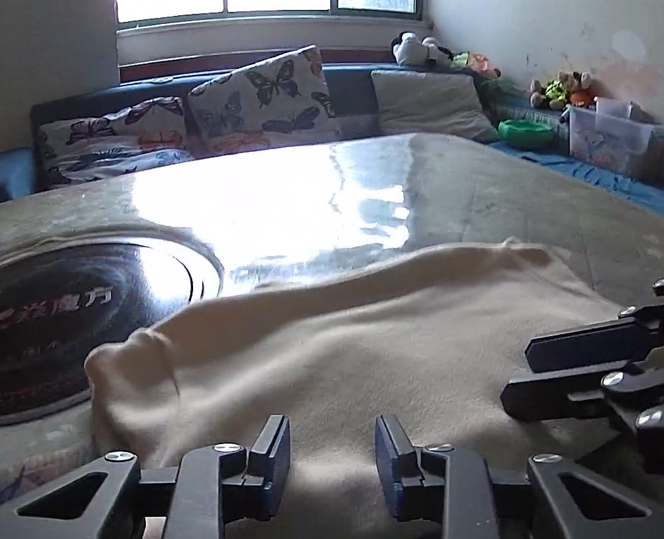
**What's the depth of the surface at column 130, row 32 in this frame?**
About 92.8 inches

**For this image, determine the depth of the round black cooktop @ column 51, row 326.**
About 11.2 inches

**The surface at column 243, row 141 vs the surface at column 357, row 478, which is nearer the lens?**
The surface at column 357, row 478

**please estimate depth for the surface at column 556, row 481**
About 3.1 inches

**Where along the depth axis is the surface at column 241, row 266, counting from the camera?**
About 13.6 inches

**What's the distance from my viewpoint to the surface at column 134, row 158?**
About 66.9 inches

